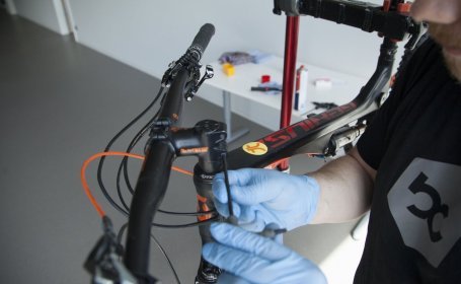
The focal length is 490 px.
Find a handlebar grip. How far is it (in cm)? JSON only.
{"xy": [202, 40], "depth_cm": 103.0}
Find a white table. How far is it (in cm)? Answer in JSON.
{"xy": [274, 100], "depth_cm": 203.2}
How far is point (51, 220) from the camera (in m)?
2.099
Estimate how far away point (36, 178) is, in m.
2.387
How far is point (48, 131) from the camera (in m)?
2.838
